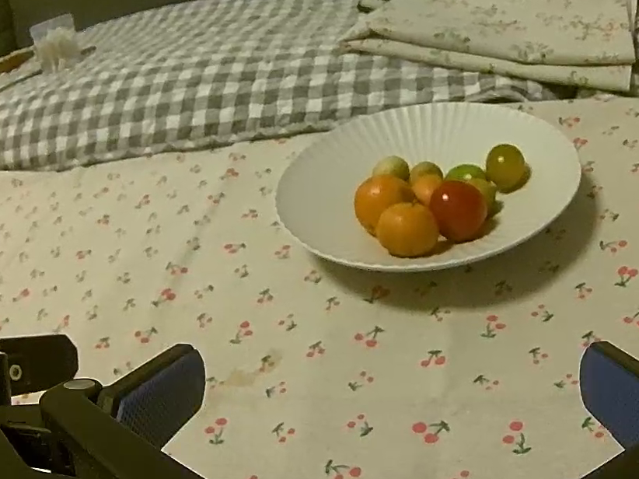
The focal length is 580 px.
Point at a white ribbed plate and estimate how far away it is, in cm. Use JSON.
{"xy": [316, 188], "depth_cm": 42.7}
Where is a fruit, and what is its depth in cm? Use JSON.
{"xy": [407, 230], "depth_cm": 33.8}
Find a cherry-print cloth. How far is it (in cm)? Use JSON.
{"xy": [360, 389], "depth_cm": 29.6}
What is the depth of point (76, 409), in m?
0.076
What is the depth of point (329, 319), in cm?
34.7
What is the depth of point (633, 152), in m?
0.419
